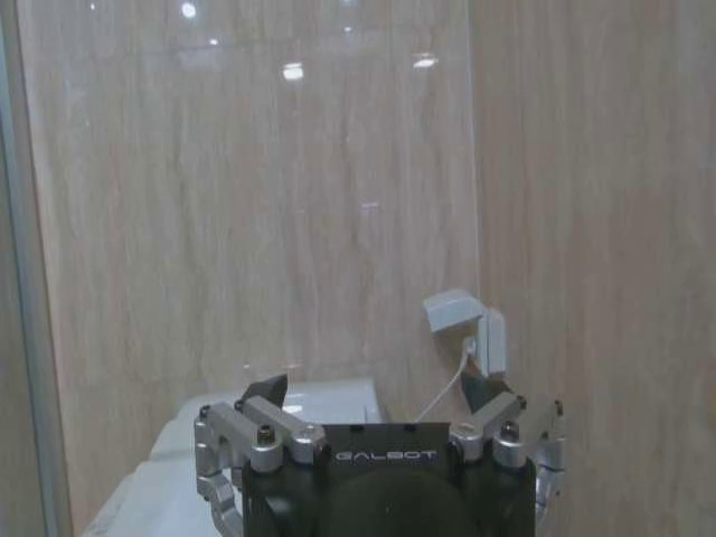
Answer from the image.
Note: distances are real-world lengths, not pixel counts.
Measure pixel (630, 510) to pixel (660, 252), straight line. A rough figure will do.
259 mm

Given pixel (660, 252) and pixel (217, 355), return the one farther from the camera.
Pixel (217, 355)

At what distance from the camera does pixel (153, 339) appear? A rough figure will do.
880 mm

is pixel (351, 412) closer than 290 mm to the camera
No

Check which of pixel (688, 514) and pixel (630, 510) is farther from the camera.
Pixel (630, 510)

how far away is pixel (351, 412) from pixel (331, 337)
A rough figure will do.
232 mm

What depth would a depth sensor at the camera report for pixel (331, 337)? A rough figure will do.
877 mm

